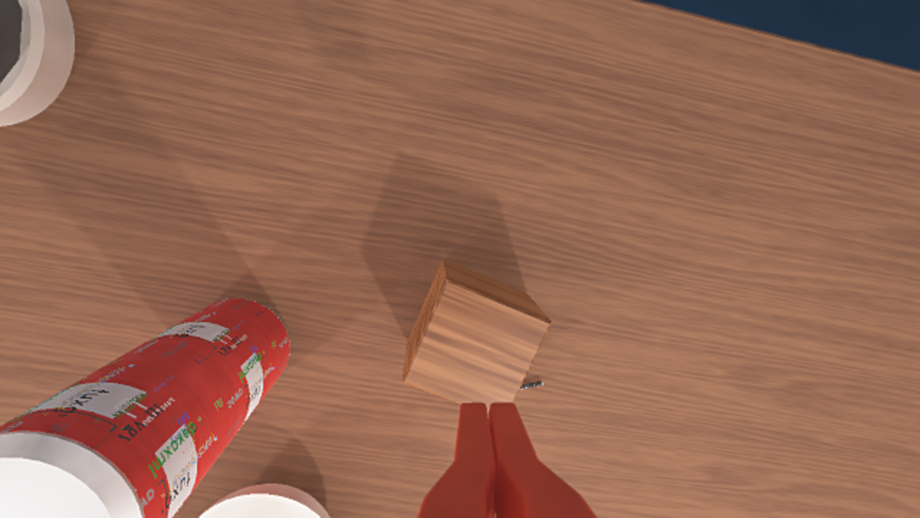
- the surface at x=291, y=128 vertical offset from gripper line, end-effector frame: 10 cm up
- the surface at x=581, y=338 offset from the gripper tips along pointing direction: 12 cm
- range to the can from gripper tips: 10 cm
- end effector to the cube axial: 6 cm
